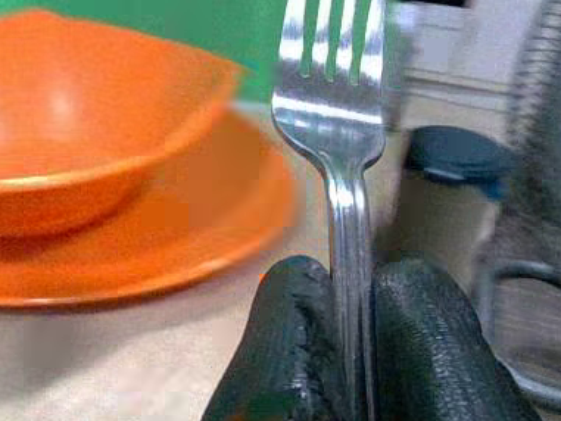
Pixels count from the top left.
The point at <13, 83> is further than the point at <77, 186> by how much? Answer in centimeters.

Approx. 10.8 centimetres.

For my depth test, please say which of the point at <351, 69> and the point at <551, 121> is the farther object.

The point at <551, 121>.

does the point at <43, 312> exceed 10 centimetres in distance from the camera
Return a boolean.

True

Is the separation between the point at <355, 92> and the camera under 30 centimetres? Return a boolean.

True

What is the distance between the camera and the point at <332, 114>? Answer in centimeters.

Approx. 12.5 centimetres.

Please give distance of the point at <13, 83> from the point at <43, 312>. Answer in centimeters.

Approx. 15.6 centimetres.

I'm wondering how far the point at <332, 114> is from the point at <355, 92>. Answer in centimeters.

Approx. 0.8 centimetres.

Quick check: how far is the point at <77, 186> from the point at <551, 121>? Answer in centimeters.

Approx. 43.9 centimetres.

